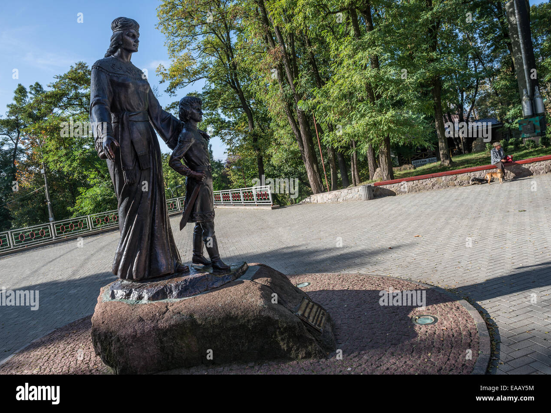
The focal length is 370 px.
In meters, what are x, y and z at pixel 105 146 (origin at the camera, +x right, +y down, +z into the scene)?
(-1.75, -0.62, 3.77)

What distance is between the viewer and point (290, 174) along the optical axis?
3485 centimetres

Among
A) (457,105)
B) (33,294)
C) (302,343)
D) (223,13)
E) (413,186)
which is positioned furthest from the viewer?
(457,105)

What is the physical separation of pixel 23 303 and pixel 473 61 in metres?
34.1

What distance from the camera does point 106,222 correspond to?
24081 mm

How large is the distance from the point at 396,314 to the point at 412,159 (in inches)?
1647

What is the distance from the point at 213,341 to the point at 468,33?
28.7 m

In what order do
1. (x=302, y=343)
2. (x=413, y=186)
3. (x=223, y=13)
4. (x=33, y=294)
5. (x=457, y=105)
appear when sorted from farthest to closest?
(x=457, y=105), (x=223, y=13), (x=413, y=186), (x=33, y=294), (x=302, y=343)

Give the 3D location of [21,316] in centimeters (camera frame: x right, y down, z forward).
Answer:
(-520, 224, 751)

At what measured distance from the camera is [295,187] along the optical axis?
31.0 m

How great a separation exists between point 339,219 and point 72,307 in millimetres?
8854

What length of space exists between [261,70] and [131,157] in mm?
17219

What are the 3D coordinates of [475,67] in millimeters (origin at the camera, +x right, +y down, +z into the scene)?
(15611, -10809, 28659)

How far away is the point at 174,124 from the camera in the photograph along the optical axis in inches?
184

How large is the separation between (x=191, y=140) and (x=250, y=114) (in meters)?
23.1

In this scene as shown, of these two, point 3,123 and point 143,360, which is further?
point 3,123

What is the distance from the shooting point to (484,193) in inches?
504

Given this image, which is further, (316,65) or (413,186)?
(316,65)

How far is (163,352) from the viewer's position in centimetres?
376

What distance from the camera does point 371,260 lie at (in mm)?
7565

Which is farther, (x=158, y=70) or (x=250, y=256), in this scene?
(x=158, y=70)

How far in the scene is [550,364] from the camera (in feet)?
10.7

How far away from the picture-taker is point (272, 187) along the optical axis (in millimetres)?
25250
